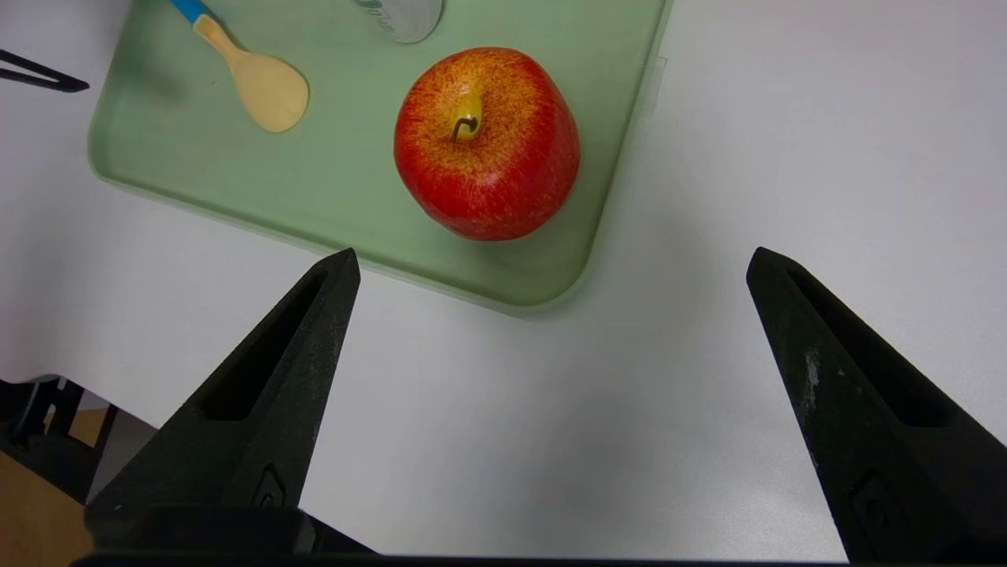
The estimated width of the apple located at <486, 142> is 0.070 meters.
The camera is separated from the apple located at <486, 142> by 0.194 meters.
